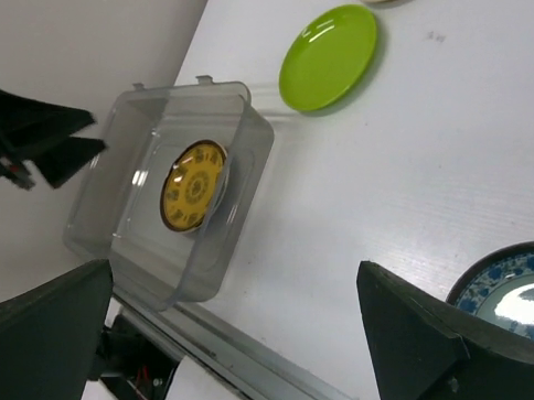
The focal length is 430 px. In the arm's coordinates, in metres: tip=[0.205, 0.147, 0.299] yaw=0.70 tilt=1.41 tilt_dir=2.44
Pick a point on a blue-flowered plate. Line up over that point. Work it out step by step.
Blue-flowered plate: pixel (530, 289)
Where the gripper would land: (504, 359)
Offset right in the image ≈ 0.031 m
Offset up in the image ≈ 0.049 m
Image right, in the arm's axes = (cos(yaw), sin(yaw)) = (cos(0.70), sin(0.70)) = (0.765, 0.644)
Image up, in the arm's axes = (-sin(yaw), cos(yaw)) = (-0.644, 0.765)
Move = offset right × image right + offset up × image up = 0.031 × (0.765, 0.644) + 0.049 × (-0.644, 0.765) = (-0.008, 0.057) m
Target = tip + move = (0.205, 0.147) + (-0.008, 0.057) = (0.197, 0.204) m
Distance to move = √((-0.008)² + 0.057²) = 0.058 m
Already lined up (within 0.02 m)? 0.058 ≥ 0.02, so no
